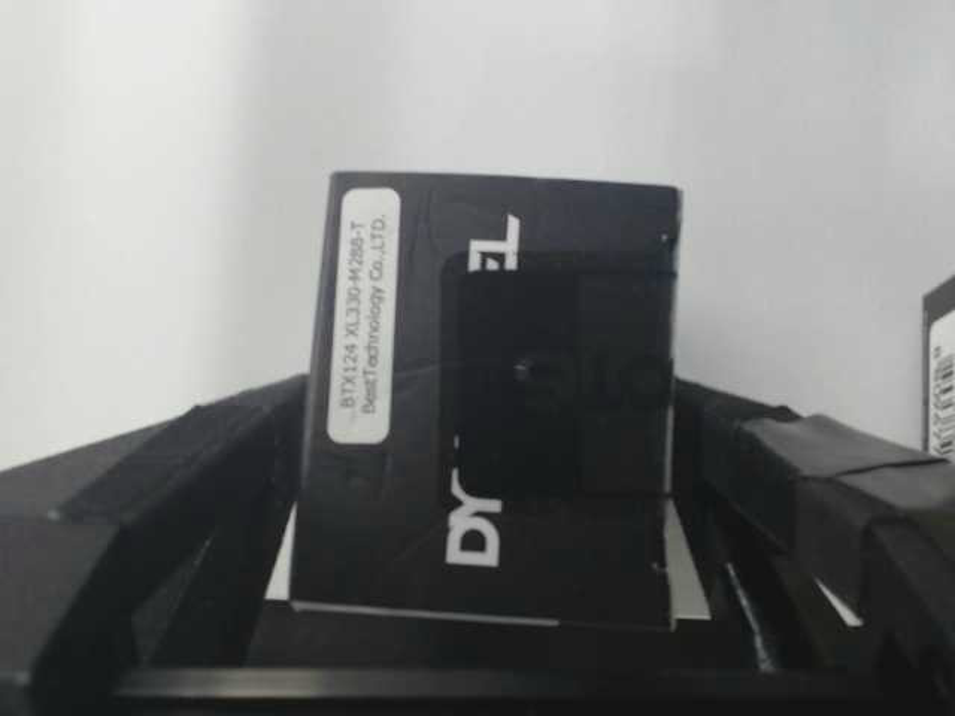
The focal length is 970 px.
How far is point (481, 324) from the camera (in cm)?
12.6
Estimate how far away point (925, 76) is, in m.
0.188
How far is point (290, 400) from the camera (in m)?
0.138
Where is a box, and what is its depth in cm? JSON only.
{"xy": [485, 481], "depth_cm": 12.2}
